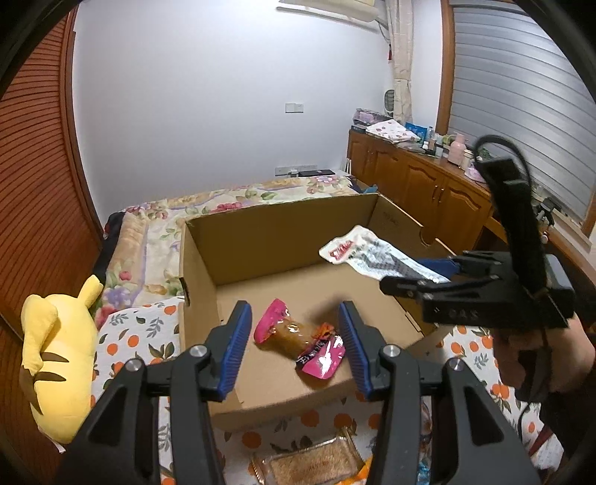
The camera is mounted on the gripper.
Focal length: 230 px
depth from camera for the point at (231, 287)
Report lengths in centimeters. 35.0 cm
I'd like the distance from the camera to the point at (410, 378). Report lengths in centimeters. 6.0 cm
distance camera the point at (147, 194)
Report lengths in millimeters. 1717 mm
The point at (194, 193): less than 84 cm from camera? no
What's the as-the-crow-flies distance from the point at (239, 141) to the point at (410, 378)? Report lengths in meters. 2.047 m
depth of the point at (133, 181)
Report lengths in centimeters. 158.5 cm
